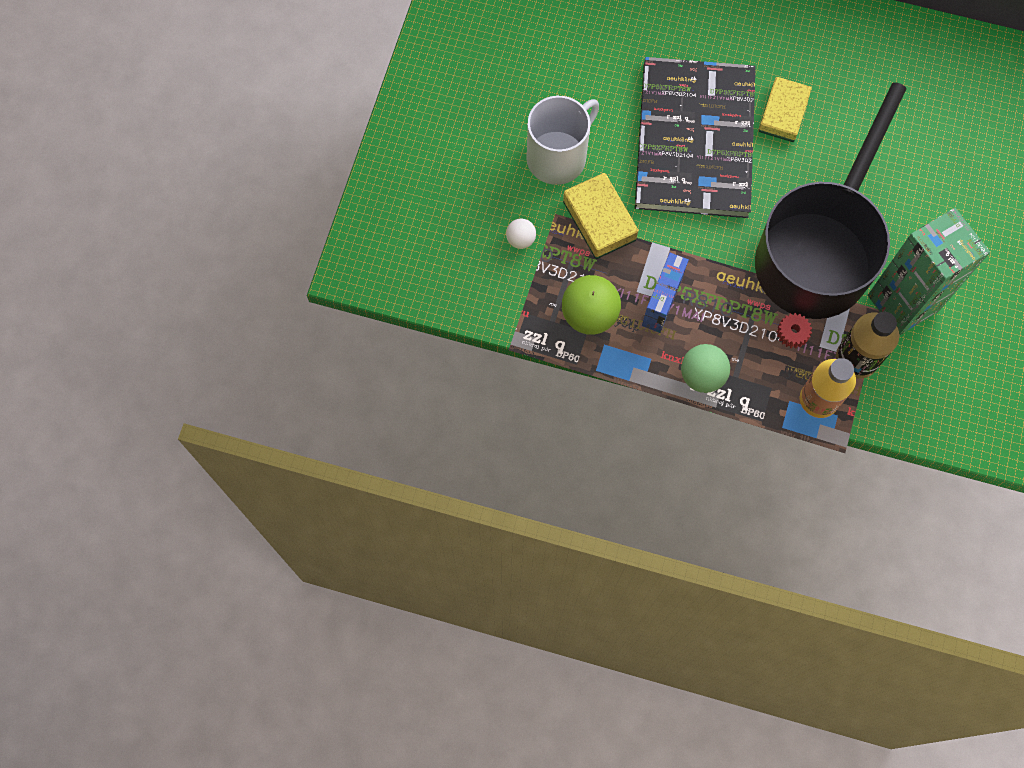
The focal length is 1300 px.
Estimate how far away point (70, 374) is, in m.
2.546
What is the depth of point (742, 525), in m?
2.460
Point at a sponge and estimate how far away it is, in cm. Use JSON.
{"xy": [600, 215], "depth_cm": 185.6}
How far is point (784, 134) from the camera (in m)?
1.920
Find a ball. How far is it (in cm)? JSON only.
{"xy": [705, 368], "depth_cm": 175.3}
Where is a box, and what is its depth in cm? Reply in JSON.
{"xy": [928, 270], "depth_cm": 166.7}
